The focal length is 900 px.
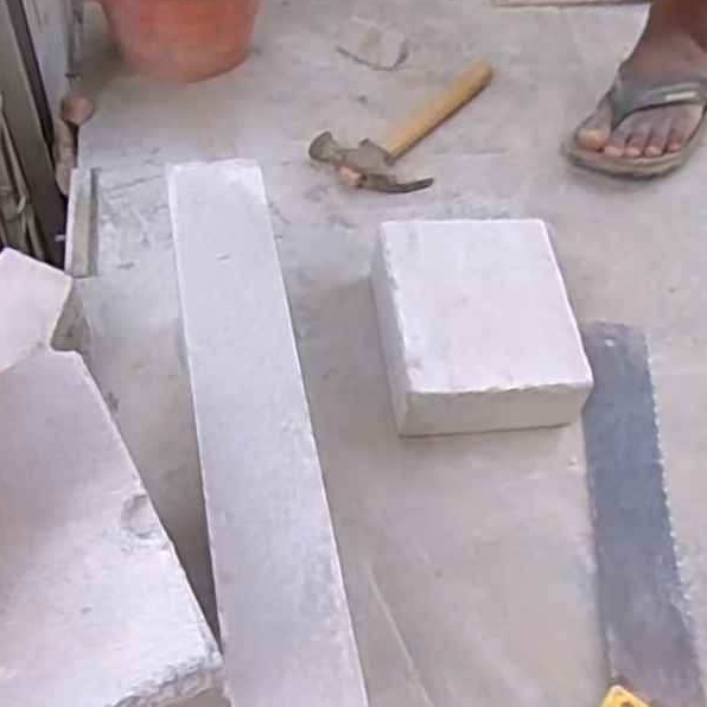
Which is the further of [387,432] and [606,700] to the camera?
[387,432]

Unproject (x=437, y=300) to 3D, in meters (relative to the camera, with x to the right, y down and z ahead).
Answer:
(0.070, -0.044, 0.790)

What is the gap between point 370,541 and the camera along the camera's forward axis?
2.402ft

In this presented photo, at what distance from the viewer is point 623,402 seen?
2.773ft

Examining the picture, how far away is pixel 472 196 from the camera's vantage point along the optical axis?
0.983 m

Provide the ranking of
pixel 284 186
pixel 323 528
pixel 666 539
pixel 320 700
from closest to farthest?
pixel 320 700, pixel 323 528, pixel 666 539, pixel 284 186

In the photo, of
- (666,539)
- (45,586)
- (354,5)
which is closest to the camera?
(45,586)

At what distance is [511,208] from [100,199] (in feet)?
1.403

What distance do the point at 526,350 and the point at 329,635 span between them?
0.355 m

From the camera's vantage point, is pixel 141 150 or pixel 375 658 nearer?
pixel 375 658

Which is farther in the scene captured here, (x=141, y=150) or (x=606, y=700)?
(x=141, y=150)

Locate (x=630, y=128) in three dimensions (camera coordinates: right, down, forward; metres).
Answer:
(0.291, -0.237, 1.009)

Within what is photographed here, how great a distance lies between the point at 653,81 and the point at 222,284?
61.5 centimetres

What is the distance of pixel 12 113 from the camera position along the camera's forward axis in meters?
0.938

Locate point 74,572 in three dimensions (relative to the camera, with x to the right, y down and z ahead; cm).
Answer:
(-12.6, 9.9, 39.2)

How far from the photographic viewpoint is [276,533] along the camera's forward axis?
0.532 meters

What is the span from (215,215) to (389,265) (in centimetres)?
19.9

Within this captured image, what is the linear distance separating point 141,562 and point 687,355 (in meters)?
0.644

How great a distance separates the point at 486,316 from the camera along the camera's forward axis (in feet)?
2.575

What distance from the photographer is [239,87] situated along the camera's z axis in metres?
1.037

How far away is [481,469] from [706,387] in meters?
0.241

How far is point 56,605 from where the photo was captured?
1.257ft

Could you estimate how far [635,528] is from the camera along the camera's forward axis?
0.764m
